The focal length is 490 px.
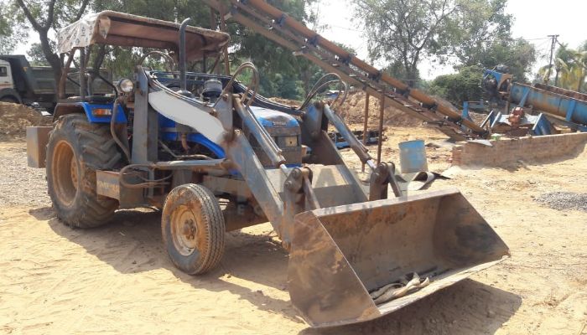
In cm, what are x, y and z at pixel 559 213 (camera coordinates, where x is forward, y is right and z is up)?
(691, 378, -65)

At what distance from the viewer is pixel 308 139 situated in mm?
5465

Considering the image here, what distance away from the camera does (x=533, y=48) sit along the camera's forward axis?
35969mm

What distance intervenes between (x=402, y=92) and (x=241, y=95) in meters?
9.76

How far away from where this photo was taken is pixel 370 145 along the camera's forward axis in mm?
16422

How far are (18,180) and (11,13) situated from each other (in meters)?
13.4

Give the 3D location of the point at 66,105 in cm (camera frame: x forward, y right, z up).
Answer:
(621, -289, 79)

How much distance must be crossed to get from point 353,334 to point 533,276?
6.88 ft

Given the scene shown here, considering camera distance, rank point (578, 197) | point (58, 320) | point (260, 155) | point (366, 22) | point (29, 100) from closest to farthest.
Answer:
1. point (58, 320)
2. point (260, 155)
3. point (578, 197)
4. point (29, 100)
5. point (366, 22)

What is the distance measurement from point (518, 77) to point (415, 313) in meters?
36.1

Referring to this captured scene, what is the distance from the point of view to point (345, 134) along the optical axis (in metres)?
5.04

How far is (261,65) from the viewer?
68.5ft

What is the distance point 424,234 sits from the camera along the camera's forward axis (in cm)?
427

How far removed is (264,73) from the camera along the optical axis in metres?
22.1

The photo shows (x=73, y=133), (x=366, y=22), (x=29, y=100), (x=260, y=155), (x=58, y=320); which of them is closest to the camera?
(x=58, y=320)

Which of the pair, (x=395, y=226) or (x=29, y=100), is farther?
(x=29, y=100)

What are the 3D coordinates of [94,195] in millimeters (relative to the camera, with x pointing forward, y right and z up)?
(5680, -2321, -327)

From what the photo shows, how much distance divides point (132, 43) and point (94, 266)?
301 cm

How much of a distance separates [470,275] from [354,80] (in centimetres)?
977

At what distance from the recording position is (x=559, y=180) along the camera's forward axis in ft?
31.9

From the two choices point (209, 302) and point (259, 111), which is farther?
point (259, 111)

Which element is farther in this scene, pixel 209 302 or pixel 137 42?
pixel 137 42

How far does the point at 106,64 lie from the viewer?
61.5 feet
